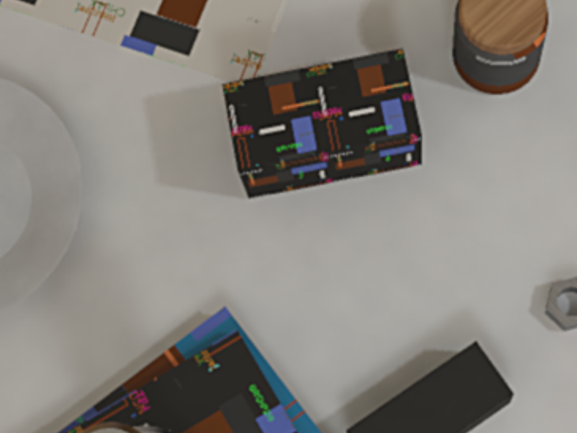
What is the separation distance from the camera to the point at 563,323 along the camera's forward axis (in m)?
1.052

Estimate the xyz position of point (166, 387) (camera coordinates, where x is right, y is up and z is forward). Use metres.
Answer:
(-0.082, -0.116, 1.037)

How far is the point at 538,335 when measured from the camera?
1068 mm

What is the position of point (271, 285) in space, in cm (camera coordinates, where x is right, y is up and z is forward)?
(-1.2, -4.9, 109.3)

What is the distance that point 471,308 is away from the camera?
1076 millimetres

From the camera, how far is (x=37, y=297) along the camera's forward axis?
1104 millimetres

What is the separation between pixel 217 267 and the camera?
1099mm

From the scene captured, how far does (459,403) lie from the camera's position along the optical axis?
3.325ft

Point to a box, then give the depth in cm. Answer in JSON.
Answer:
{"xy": [430, 414], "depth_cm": 101.3}

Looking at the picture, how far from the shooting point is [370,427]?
101.4 cm

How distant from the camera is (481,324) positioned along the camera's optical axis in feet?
3.521

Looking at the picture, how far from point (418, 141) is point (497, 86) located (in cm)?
8.5

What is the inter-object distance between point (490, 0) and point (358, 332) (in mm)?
249
